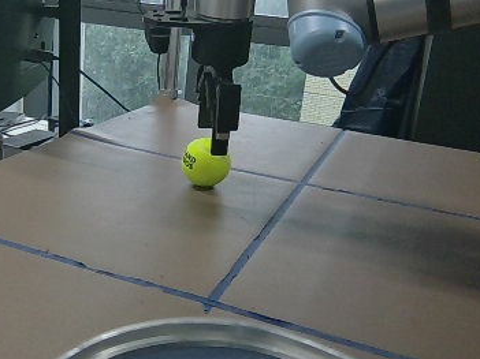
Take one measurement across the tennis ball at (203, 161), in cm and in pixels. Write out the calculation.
Physical size ≈ 6.5 cm
Endpoints: (187, 146), (221, 179)
Size in the image = sqrt((221 - 187)^2 + (179 - 146)^2) = 47 px
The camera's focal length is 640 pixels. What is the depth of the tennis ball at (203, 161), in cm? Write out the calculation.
Depth = focal length * physical size / size in the image = 640 * 6.5 / 47 = 88.5 cm
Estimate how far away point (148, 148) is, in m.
1.05
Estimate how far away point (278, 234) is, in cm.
74.0
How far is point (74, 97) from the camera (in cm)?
124.9
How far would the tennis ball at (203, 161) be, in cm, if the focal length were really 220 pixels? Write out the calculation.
Depth = focal length * physical size / size in the image = 220 * 6.5 / 47 = 30.4 cm
